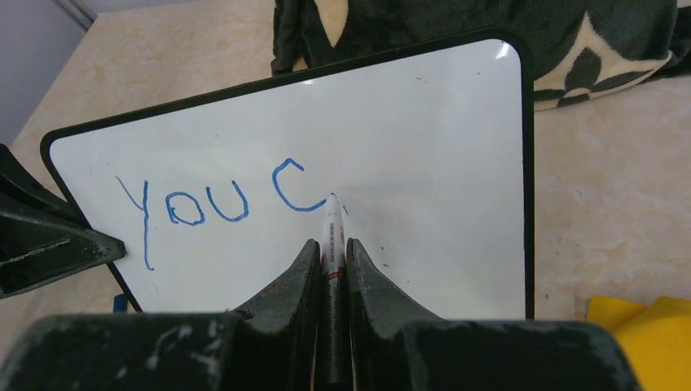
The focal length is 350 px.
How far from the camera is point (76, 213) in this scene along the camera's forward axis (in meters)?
0.248

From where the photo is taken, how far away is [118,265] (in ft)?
0.874

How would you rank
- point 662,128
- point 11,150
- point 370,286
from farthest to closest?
point 11,150 > point 662,128 > point 370,286

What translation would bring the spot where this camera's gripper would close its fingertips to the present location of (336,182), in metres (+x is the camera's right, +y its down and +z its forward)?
(-0.002, -0.030, 0.065)

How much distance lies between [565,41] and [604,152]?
115 mm

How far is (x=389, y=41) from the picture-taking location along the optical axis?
0.981ft

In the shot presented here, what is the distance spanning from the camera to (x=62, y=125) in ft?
1.804

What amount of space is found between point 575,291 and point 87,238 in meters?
0.373

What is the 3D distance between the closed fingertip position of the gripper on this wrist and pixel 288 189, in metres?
0.082

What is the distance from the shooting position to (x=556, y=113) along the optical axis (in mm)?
350

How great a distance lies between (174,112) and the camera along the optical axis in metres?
0.206

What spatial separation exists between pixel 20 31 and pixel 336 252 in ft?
2.614

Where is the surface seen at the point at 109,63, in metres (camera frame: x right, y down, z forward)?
(-0.403, -0.229, 0.593)

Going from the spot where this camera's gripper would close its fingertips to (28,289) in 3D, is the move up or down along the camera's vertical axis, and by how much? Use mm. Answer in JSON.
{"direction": "down", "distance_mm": 44}

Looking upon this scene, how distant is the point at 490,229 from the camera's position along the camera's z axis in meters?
0.216

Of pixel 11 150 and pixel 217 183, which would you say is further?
pixel 11 150

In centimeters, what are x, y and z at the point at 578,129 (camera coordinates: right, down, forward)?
(22.5, -6.6, 33.7)

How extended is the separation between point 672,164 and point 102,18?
89.8 centimetres

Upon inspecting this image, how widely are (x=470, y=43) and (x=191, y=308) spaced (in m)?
0.268

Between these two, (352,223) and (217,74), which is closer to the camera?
(352,223)

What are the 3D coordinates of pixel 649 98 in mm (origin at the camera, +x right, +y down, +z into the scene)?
(291, -96, 334)

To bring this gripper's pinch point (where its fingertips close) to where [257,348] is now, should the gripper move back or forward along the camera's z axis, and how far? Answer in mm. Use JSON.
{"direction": "back", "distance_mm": 105}

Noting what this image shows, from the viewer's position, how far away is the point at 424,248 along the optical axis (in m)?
0.229

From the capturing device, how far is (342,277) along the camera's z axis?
0.113 m

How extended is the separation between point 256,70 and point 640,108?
0.446 m

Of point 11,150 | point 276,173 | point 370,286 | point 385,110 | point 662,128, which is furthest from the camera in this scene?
point 11,150

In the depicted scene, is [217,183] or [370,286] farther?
[217,183]
